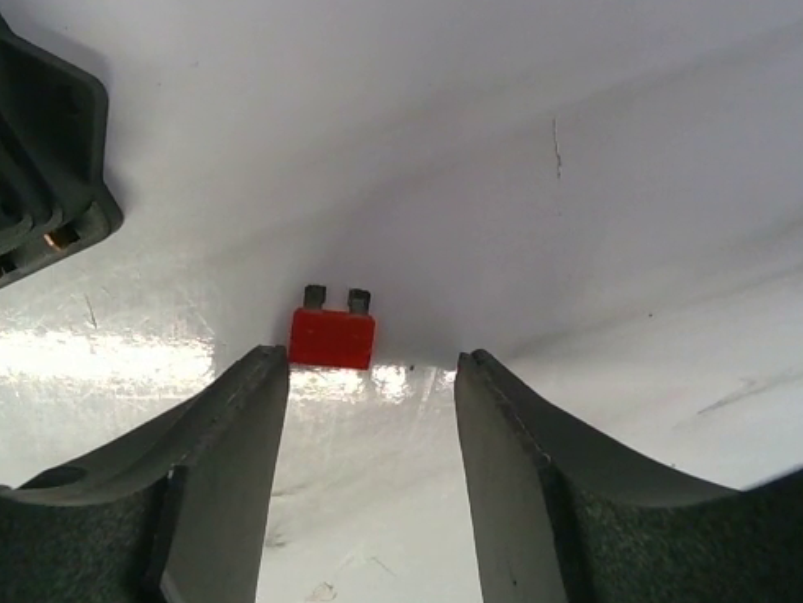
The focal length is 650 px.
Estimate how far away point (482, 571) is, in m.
0.120
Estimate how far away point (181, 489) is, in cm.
7.2
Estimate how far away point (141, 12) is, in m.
0.123
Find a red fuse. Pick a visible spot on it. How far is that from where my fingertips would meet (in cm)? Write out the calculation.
Where the fingertips would meet: pixel (358, 362), depth ≈ 14.9 cm
Red fuse: pixel (331, 335), depth ≈ 14.6 cm
Ahead = object depth - fingertip depth = 14.6 - 14.9 = -0.3 cm
Right of the fingertips ≈ -0.6 cm
Down from the fingertips ≈ -0.7 cm
Total distance = √(ahead² + right² + down²) = √((-0.3)² + (-0.6)² + (-0.7)²) = 1.0 cm
